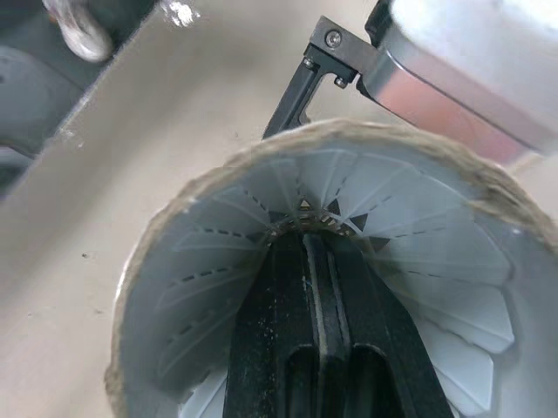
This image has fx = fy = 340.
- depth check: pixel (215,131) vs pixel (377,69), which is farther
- pixel (215,131)
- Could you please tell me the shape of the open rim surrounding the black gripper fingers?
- The rim is round.
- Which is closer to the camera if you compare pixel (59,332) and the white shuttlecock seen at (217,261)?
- the white shuttlecock seen at (217,261)
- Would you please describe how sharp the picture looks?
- The picture is somewhat soft and blurry overall.
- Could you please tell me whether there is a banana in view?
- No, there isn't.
